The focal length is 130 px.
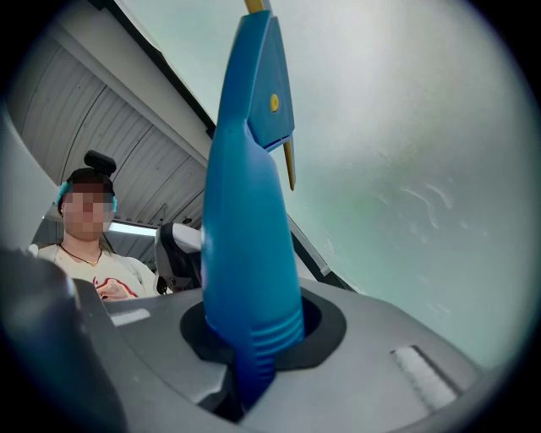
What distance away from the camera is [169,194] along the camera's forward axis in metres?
1.957

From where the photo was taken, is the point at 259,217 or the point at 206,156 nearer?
the point at 259,217

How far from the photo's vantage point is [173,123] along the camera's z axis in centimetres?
99.7

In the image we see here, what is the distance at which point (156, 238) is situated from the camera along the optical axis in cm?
10.8

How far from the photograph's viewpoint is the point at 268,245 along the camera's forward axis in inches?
2.21

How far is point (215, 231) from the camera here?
0.176ft

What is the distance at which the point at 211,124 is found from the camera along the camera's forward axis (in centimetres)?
128.3

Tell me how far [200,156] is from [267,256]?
6.516 ft

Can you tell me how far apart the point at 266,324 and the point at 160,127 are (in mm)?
1739

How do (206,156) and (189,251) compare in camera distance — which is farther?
(206,156)

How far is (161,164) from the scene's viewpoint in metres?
1.468

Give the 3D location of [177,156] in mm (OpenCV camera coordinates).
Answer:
(-1286, -791, 1564)

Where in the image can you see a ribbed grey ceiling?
(143,145)

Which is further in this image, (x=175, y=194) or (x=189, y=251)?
(x=175, y=194)

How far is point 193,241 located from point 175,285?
0.099 m

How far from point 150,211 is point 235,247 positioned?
2.795m

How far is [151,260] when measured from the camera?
2933 mm

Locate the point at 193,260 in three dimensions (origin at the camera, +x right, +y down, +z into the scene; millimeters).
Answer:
(-86, 59, 135)

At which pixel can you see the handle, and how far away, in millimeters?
(249, 245), 54 millimeters
